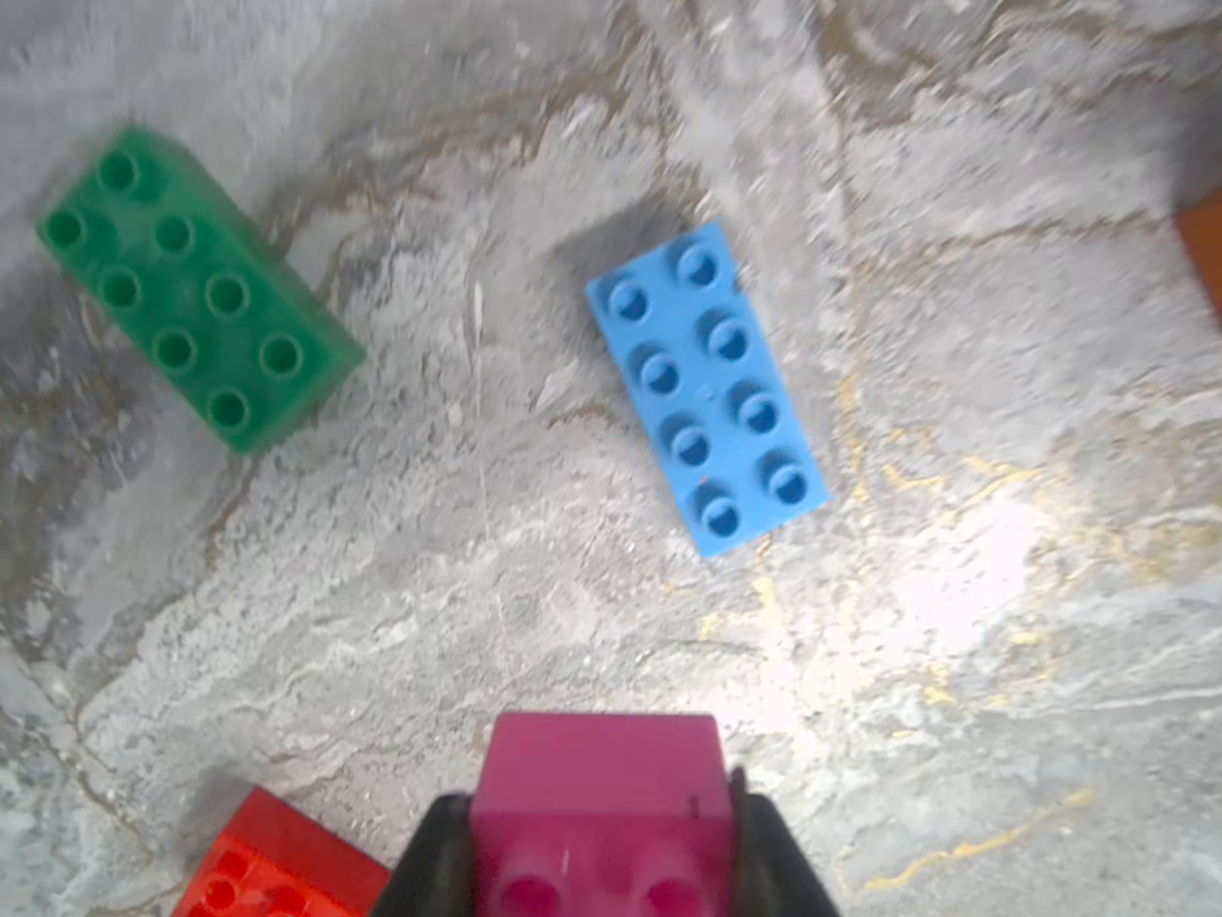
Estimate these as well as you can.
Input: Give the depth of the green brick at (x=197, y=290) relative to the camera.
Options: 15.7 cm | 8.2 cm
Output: 15.7 cm
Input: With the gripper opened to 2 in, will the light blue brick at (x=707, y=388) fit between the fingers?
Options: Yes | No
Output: Yes
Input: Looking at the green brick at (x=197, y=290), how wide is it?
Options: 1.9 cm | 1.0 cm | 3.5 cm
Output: 3.5 cm
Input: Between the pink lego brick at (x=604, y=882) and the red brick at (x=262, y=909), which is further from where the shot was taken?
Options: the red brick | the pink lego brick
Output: the red brick
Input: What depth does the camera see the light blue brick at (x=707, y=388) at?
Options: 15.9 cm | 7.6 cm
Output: 15.9 cm
